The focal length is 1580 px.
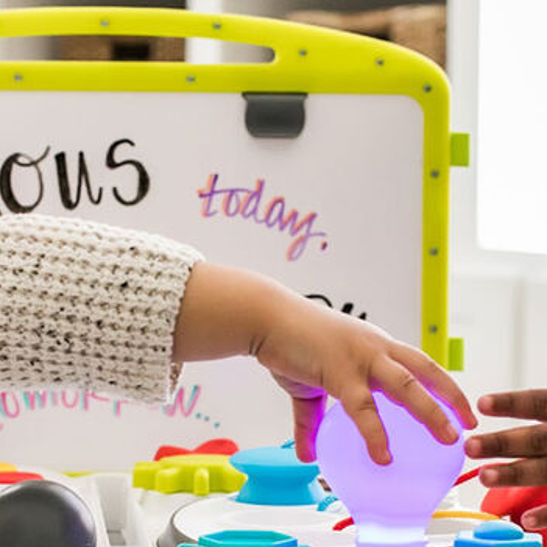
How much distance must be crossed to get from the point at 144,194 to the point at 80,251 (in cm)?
53

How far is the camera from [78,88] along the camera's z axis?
45.6 inches

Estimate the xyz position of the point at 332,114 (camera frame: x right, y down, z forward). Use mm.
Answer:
(43, -115, 1141)

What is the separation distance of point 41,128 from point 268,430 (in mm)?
277

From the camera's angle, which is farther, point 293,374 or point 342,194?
point 342,194

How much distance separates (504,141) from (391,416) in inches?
64.5

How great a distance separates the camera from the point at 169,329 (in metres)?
0.62

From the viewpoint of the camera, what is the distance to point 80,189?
1.16 m

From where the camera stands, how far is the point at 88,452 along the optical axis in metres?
1.15

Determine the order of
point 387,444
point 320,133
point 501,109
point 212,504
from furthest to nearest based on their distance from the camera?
point 501,109 → point 320,133 → point 212,504 → point 387,444

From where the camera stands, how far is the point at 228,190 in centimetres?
115

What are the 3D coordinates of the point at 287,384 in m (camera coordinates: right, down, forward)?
(0.01, 0.05, 0.67)

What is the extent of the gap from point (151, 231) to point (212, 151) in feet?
0.24

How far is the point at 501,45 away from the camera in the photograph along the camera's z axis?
2177mm

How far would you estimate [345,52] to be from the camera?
1.15 m

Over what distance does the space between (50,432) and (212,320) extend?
55 centimetres

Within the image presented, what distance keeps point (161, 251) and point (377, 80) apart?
0.54m

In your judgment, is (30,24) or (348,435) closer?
(348,435)

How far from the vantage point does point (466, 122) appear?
210 centimetres

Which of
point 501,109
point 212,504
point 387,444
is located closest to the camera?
point 387,444

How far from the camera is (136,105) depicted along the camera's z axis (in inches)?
45.6

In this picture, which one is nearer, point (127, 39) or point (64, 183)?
point (64, 183)

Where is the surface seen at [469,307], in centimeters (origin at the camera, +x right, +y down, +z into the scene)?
(26, 5, 212)
